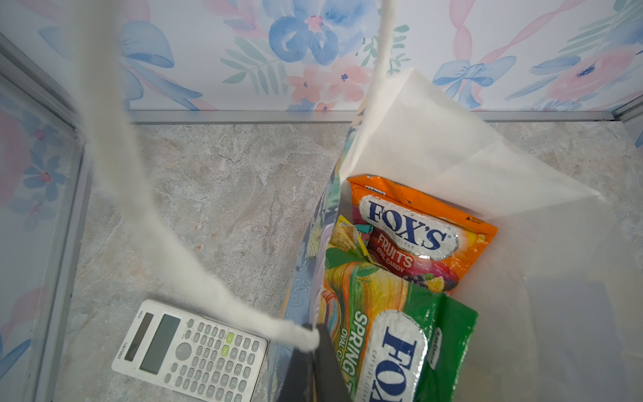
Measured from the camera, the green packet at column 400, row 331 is 14.8 centimeters away.
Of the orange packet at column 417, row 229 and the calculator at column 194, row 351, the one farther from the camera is the calculator.
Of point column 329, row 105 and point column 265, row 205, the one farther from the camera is point column 329, row 105.
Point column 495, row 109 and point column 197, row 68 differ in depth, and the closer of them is point column 197, row 68.
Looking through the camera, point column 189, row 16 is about 27.5 centimeters away.
